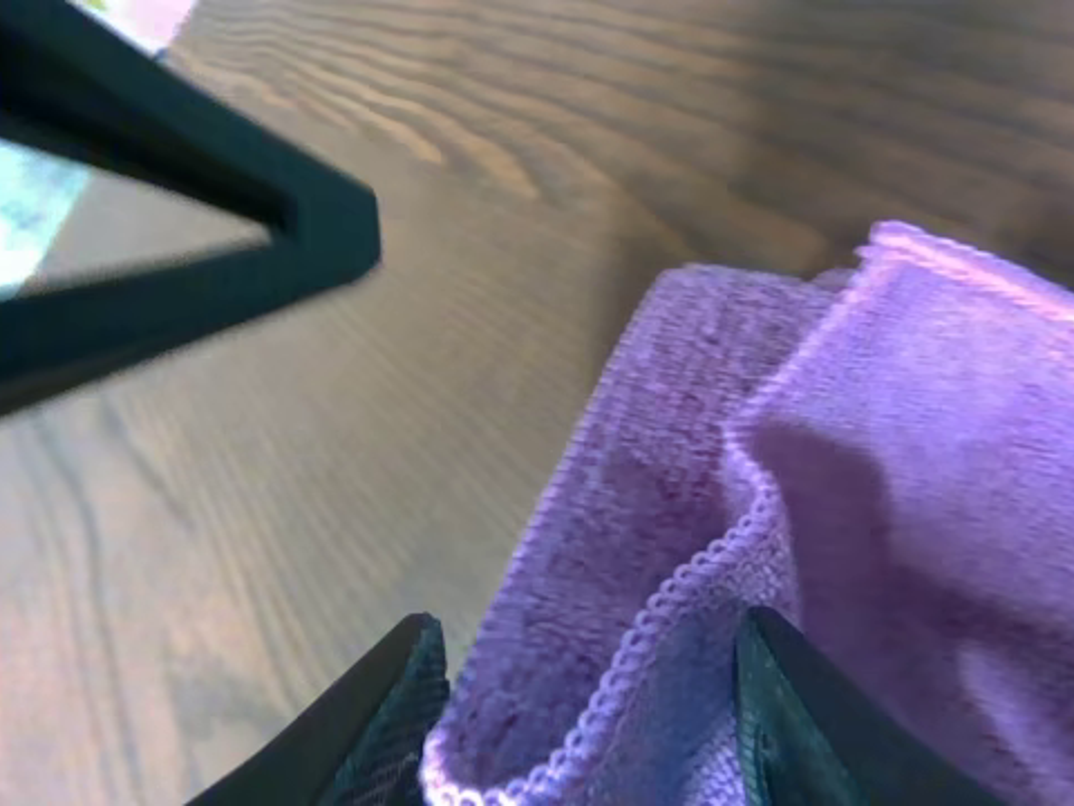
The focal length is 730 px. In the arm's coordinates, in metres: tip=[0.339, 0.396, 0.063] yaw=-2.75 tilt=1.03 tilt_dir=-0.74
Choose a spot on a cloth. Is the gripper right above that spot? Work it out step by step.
Cloth: pixel (914, 457)
Where the gripper would land: (778, 699)
Offset right in the image ≈ 0.039 m
Offset up in the image ≈ 0.034 m
Image right, in the arm's axes = (cos(yaw), sin(yaw)) = (cos(-2.75), sin(-2.75)) = (-0.924, -0.382)
Image up, in the arm's axes = (-sin(yaw), cos(yaw)) = (0.382, -0.924)
Move = offset right * image right + offset up * image up = 0.039 * (-0.924, -0.382) + 0.034 * (0.382, -0.924) = (-0.023, -0.046) m
Goal = tip + move = (0.339, 0.396) + (-0.023, -0.046) = (0.316, 0.350) m
Distance to move = sqrt((-0.023)^2 + (-0.046)^2) = 0.051 m
Lined up (within 0.02 m)? 0.051 >= 0.02, so no
